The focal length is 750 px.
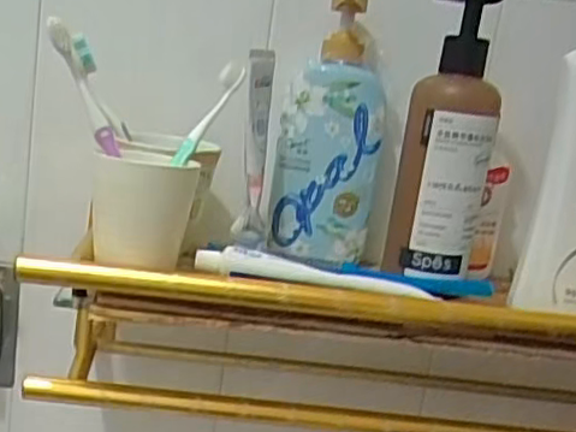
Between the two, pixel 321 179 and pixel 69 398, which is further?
pixel 321 179

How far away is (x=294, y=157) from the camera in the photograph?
658 millimetres

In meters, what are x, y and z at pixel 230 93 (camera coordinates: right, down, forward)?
(-0.044, -0.093, 0.578)

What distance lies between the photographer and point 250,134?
0.586m

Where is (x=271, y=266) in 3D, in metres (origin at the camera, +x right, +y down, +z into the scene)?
(-0.013, 0.037, 0.551)

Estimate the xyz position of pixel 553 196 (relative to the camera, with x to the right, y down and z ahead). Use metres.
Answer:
(0.189, -0.013, 0.554)

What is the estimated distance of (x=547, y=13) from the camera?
0.666 meters

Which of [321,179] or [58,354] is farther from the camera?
[58,354]

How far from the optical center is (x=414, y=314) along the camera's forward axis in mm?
523

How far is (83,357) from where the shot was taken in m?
0.614

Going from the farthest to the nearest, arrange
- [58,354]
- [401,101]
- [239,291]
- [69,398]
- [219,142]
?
1. [58,354]
2. [401,101]
3. [219,142]
4. [69,398]
5. [239,291]

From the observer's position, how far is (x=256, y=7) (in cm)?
89.6

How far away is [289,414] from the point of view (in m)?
0.581

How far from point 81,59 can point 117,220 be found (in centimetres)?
15.4

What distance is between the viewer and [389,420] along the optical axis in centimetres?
58.8

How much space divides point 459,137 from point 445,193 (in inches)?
1.66

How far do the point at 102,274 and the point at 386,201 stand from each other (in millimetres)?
281

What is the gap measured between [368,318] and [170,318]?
0.449 ft

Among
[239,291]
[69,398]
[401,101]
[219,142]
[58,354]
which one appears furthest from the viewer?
[58,354]

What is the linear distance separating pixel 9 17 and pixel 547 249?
65.4cm

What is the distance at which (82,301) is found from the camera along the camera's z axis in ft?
1.743

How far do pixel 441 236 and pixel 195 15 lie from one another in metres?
0.398

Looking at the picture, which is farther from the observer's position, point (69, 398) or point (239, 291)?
point (69, 398)
